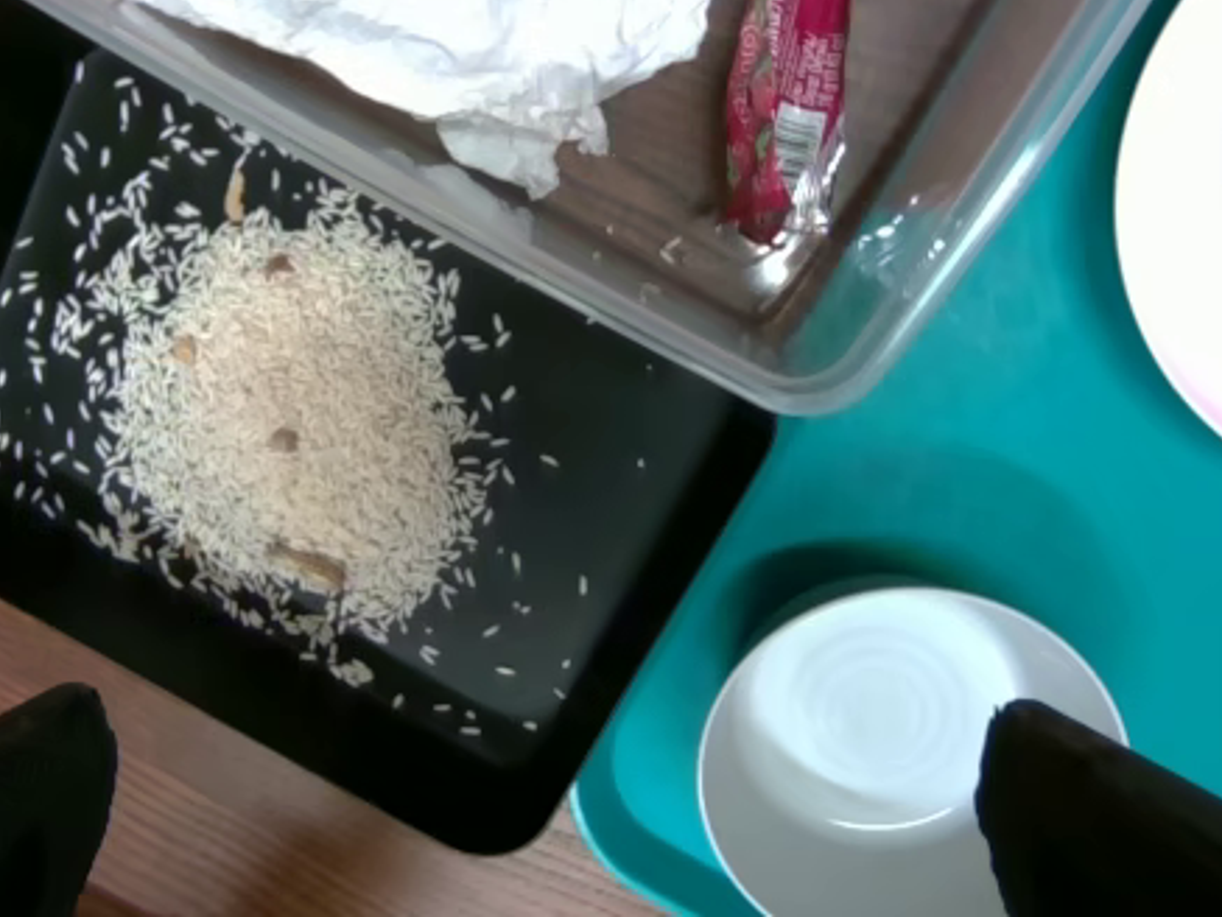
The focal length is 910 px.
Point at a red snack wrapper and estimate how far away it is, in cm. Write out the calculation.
Location: (787, 79)
Edge pixels: (733, 68), (844, 80)
Span in the image = √((844 − 733)² + (80 − 68)²) = 112 px
True span ≈ 3.0 cm
Depth = focal length × true span / span in the image = 910 × 3.0 / 112 = 24.4 cm
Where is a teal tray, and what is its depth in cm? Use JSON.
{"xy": [1024, 479], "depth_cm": 29.1}
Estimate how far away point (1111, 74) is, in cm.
26.6
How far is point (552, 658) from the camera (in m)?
0.32
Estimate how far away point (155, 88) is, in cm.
31.0
